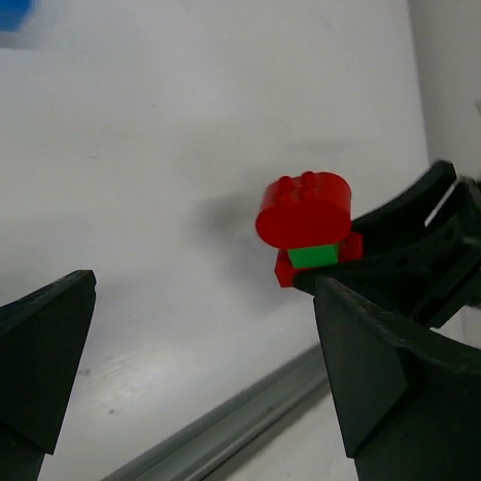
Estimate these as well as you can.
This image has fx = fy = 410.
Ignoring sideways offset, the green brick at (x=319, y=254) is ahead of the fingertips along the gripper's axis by 8.4 centimeters.
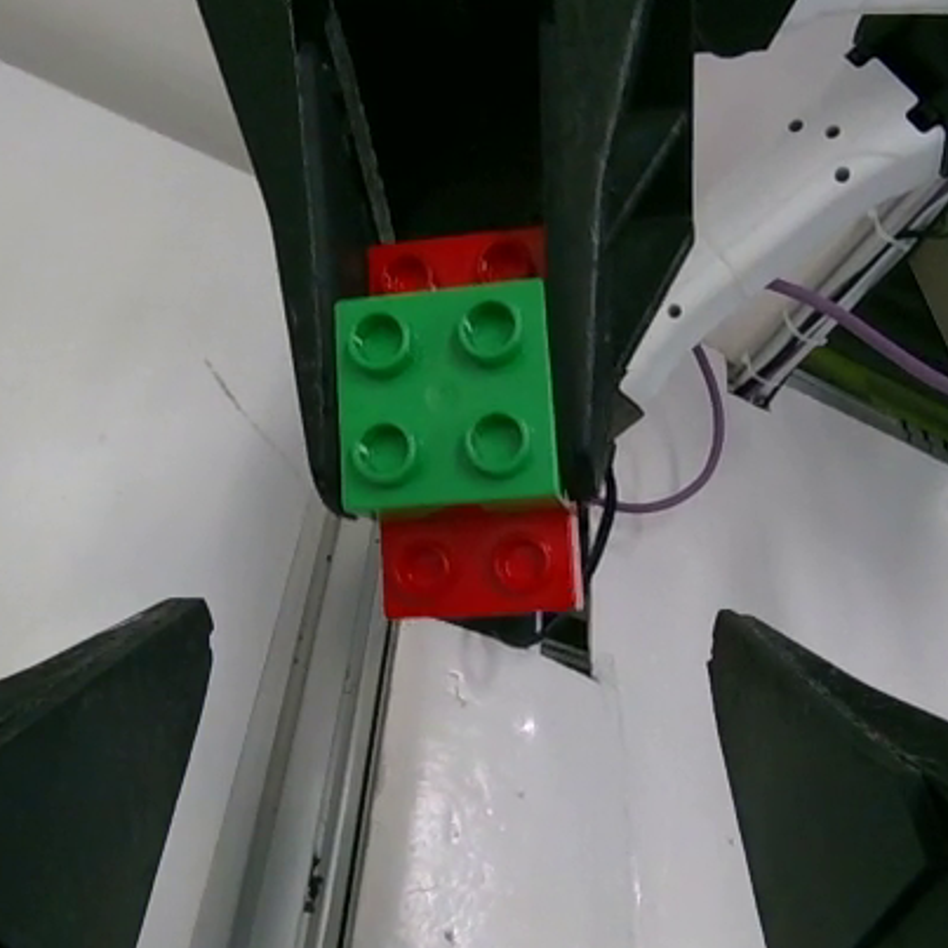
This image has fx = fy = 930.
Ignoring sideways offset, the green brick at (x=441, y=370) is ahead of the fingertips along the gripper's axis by 1.8 centimeters.
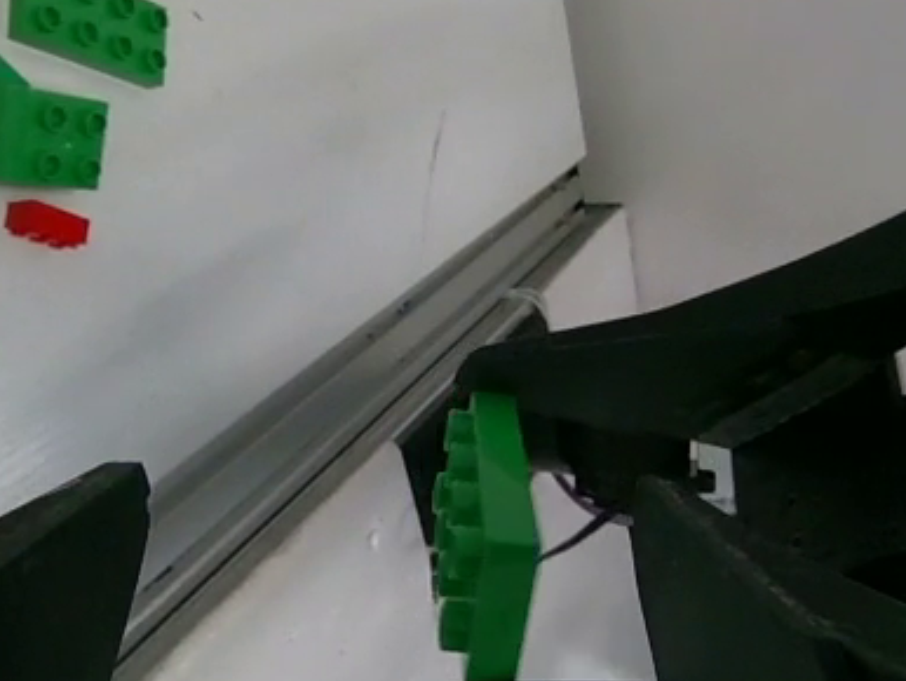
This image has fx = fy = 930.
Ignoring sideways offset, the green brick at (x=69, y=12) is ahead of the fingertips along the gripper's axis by 23.0 centimeters.
